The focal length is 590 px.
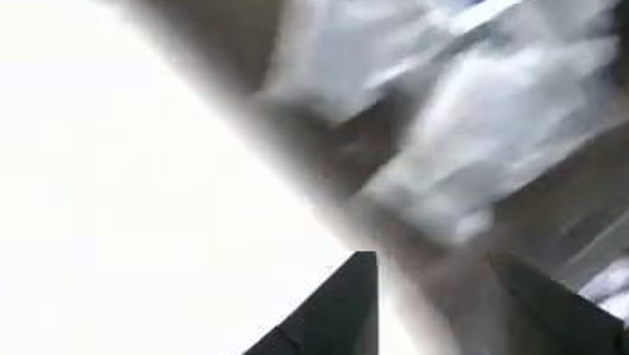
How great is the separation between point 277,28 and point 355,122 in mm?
50

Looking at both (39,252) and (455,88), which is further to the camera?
(39,252)

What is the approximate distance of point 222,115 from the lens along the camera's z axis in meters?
0.217

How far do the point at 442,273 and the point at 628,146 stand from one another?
0.312 feet

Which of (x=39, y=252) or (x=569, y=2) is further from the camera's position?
(x=39, y=252)

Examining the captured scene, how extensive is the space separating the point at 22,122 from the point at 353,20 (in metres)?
0.135

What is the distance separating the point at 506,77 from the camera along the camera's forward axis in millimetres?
214

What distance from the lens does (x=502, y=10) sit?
207 mm

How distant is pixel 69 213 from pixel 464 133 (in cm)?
17.3

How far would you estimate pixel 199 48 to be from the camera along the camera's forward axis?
25.2 centimetres

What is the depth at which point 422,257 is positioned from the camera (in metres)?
0.257

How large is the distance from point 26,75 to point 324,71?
0.109 meters

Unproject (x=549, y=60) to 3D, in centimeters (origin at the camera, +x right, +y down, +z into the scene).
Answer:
(8.6, -4.3, 21.0)

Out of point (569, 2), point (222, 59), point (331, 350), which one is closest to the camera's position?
point (331, 350)

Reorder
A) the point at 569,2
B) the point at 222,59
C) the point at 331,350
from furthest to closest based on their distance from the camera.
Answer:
1. the point at 222,59
2. the point at 569,2
3. the point at 331,350

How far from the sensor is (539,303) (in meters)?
0.080

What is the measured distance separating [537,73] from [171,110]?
0.147 m

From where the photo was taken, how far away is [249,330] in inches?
10.83

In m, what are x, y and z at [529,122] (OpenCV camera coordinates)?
(0.083, -0.021, 0.222)

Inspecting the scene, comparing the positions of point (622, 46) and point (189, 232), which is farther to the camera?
point (189, 232)

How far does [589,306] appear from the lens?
0.254 feet

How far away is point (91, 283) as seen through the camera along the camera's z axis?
0.278 metres

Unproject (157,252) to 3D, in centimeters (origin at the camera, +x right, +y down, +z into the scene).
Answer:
(-6.8, 3.3, 27.3)
